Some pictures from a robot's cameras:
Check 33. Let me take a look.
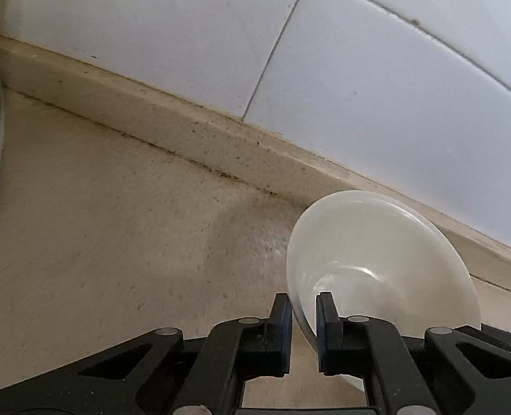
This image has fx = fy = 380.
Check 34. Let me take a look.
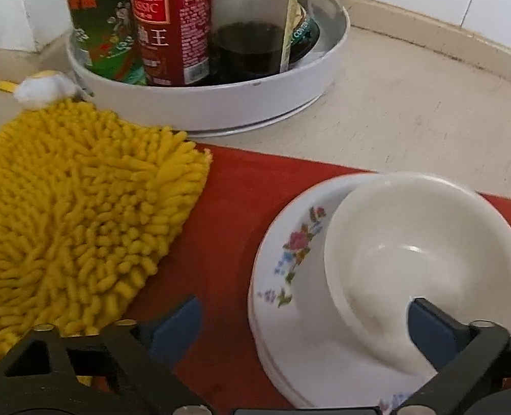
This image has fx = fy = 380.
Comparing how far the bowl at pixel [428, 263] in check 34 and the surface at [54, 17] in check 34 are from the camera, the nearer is the bowl at pixel [428, 263] in check 34.
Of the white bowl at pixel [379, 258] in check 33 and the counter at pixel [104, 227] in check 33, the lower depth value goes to the white bowl.
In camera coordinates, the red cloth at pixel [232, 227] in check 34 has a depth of 275 mm.
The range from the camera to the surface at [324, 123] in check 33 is 274 mm.
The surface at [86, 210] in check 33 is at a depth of 246 mm.
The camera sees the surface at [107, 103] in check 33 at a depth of 279 mm.
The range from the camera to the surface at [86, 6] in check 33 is 235 mm.
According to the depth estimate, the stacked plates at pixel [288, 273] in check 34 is 221 mm from the camera.
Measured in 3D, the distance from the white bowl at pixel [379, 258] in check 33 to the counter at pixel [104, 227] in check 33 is 177 mm.
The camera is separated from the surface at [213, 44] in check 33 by 245 mm.
